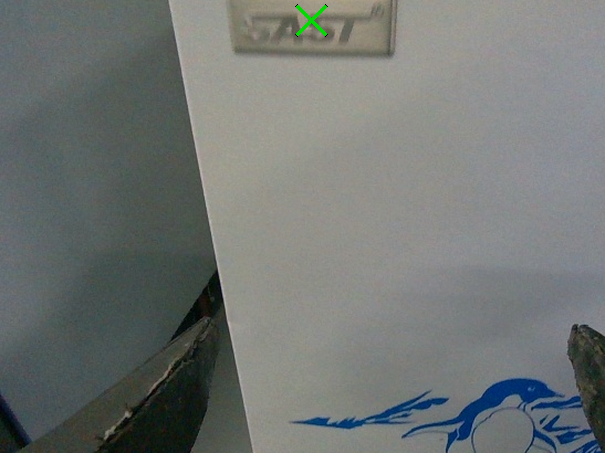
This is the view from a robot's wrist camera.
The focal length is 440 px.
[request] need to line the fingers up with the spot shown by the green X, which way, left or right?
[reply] Left for the spot shown by the green X.
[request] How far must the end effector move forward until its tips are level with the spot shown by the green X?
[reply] Approximately 12.1 cm.
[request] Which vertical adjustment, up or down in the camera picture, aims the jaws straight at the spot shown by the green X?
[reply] Up.
